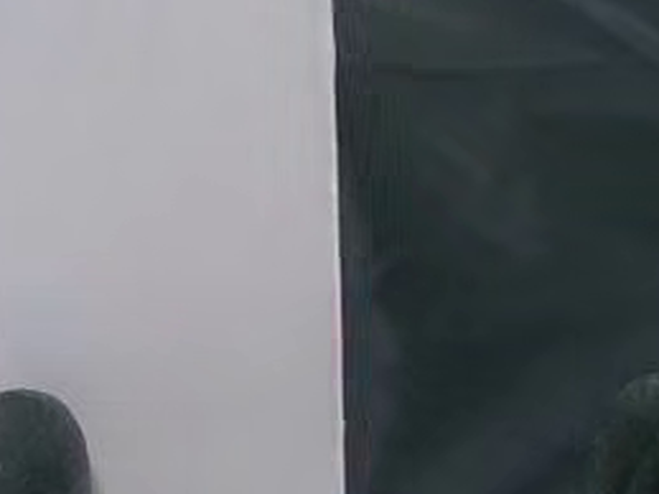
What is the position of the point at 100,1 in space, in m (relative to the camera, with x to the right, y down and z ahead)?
(-0.019, -0.020, 0.085)

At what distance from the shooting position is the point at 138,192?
0.303 ft

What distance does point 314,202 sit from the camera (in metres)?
0.097

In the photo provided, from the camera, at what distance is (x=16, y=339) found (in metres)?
0.096

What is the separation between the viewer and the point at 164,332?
98 mm

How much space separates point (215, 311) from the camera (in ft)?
0.324

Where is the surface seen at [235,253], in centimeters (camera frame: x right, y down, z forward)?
(-0.9, 0.1, 9.7)

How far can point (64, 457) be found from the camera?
0.276ft

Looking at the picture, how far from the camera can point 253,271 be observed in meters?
0.098

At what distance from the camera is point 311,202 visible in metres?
0.097

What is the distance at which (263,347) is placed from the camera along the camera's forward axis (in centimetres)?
10.1

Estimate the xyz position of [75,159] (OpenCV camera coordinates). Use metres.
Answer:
(-0.022, -0.008, 0.090)
